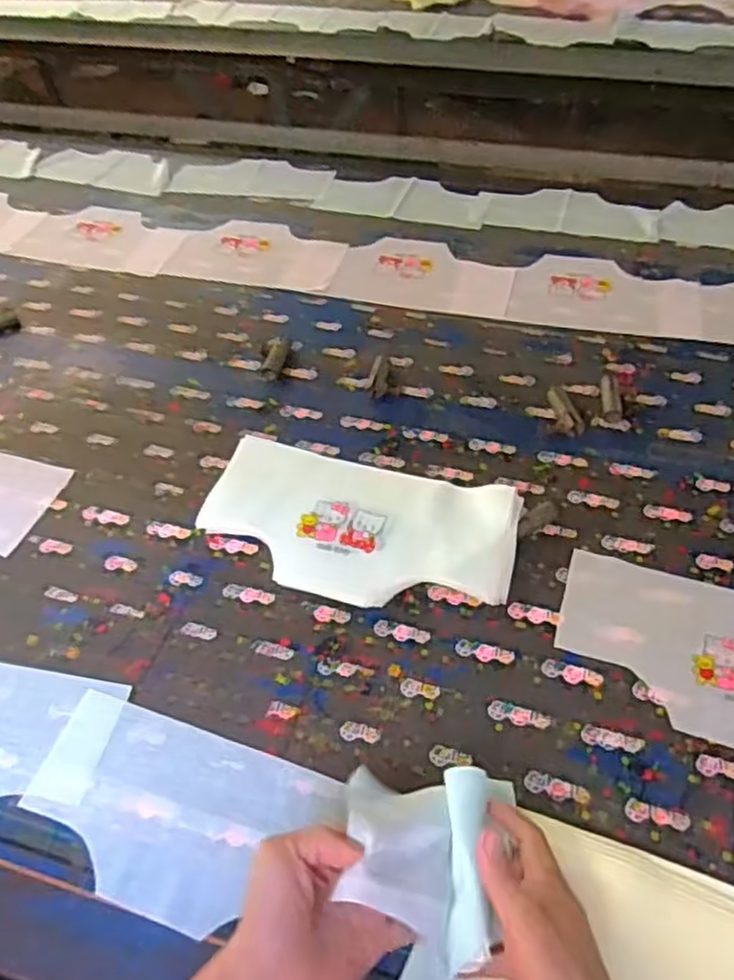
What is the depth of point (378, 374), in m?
0.848
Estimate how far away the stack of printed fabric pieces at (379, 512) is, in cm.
71.2
